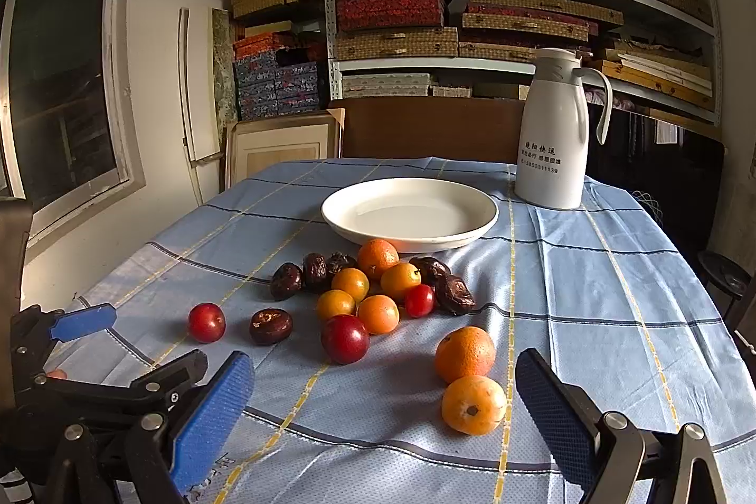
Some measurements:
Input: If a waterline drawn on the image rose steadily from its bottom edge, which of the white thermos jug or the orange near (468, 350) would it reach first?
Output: the orange
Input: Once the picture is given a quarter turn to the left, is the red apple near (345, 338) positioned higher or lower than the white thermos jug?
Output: lower
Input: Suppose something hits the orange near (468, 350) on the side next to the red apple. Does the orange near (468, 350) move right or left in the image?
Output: right
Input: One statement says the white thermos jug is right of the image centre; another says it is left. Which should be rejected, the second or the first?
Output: the second
